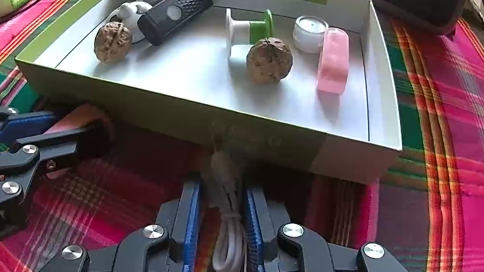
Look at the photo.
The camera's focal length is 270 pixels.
1. How wide is the walnut at (269, 57), for grasping purposes, in mm?
27 mm.
2. Distance of the walnut at (269, 57) relative to the box at (188, 108)?
a) 28 mm b) 60 mm
b
3. distance camera the walnut at (269, 57)
a) 149 mm b) 290 mm
a
4. What distance is the box at (188, 108) from the camera at?
a) 200 mm b) 70 mm c) 42 mm d) 119 mm
d
